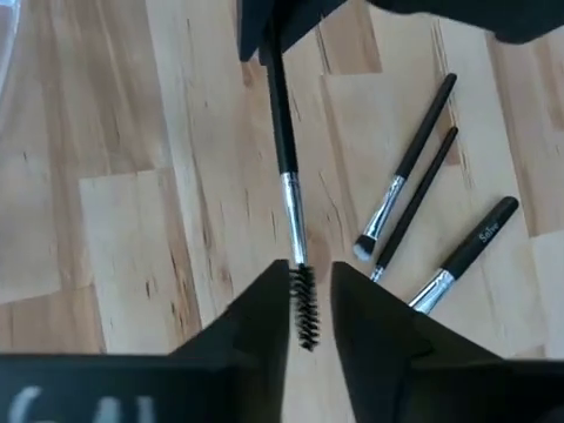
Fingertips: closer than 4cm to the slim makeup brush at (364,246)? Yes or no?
no

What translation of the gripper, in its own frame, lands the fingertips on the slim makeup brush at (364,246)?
3.5cm right, then 3.3cm down, then 9.6cm forward

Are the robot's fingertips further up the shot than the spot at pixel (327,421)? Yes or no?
yes

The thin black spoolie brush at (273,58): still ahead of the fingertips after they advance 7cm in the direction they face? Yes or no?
no

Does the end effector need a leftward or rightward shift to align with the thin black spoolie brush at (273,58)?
left

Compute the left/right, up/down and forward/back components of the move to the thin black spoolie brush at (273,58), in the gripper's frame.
1.4cm left, then 6.2cm up, then 5.4cm forward

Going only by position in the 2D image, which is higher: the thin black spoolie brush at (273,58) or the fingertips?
the thin black spoolie brush at (273,58)

